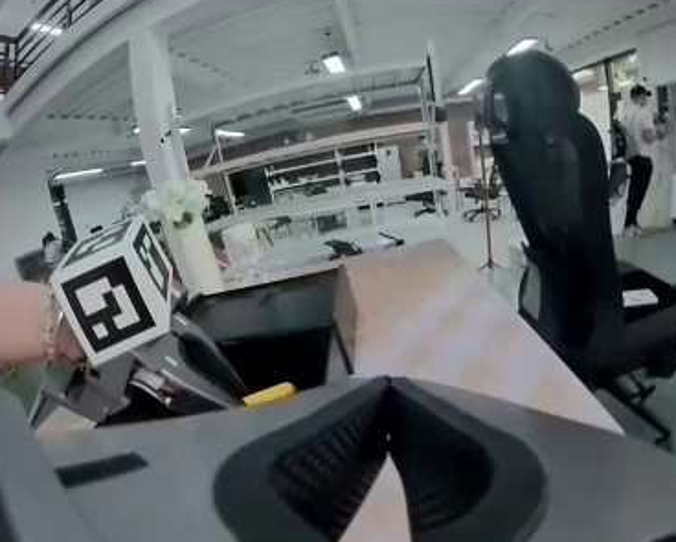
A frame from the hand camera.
How far back from the lens is the surface at (643, 215)?
2.02 meters
How far back from the lens is the container near (287, 315)?
0.31 meters
How far back from the lens is the surface at (201, 322)?
0.35 meters
How far back from the lens is the surface at (524, 43)?
2.33 meters
How far back from the lens is the surface at (377, 271)?
0.58 meters
How far back from the lens is the surface at (449, 351)?
0.30 meters
